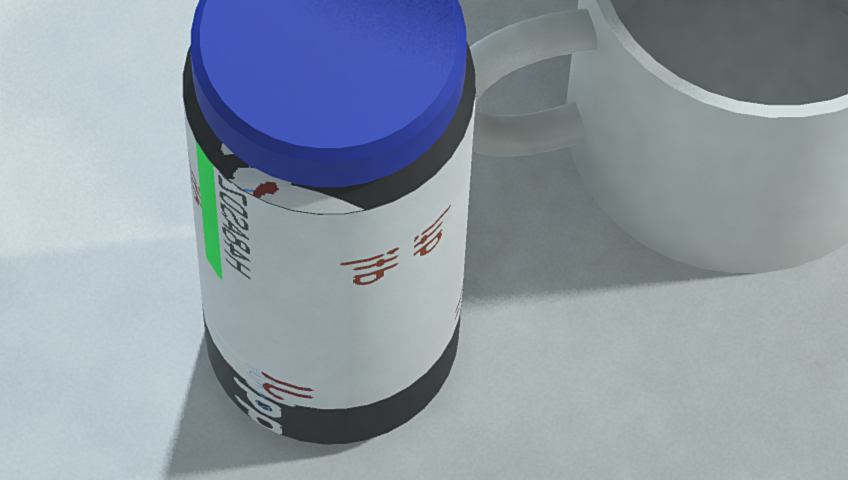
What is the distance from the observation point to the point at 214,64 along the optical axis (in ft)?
2.204

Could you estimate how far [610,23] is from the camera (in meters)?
0.755

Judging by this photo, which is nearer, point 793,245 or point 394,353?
point 394,353

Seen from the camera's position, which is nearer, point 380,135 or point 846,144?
point 380,135

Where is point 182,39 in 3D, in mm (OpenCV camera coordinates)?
(-61, -51, 842)

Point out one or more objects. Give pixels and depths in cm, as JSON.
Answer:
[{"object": "jar", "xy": [330, 205], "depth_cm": 67.9}]

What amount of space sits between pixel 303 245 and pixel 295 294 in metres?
0.024

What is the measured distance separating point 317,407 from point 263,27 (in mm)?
123

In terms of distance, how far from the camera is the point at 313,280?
2.323 ft

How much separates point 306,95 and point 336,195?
2.3 cm

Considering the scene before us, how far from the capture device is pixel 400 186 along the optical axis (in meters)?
0.681

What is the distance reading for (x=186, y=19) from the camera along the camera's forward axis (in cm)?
84.5

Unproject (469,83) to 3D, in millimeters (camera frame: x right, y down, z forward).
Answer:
(9, -32, 692)

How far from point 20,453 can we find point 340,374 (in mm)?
89

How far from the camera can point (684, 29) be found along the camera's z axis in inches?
33.13

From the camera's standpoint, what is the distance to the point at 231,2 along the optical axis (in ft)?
2.225

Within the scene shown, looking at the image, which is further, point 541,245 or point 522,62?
point 541,245

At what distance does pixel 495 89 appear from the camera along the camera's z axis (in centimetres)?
83.7
